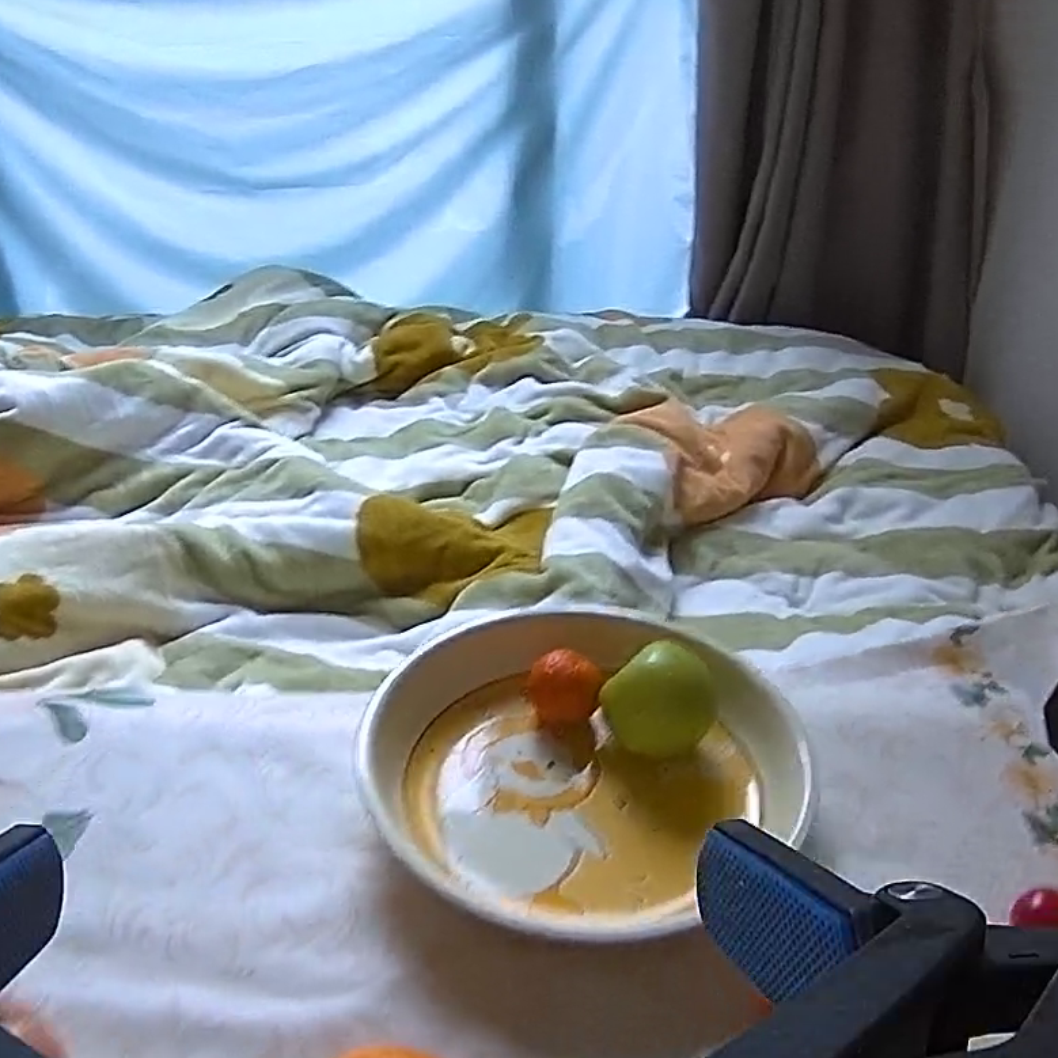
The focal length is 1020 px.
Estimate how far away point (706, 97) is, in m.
1.272
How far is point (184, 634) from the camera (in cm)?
83.2
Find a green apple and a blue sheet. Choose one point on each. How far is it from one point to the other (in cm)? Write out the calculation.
Green apple: at (662, 700), depth ≈ 42.1 cm
Blue sheet: at (458, 112), depth ≈ 141.5 cm
Offset across the image ≈ 78.9 cm
Depth offset = 141.5 - 42.1 = 99.4 cm
Straight-line distance = √(offset across the image² + depth offset²) = √(78.9² + 99.4²) = 126.9 cm
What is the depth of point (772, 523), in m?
0.943
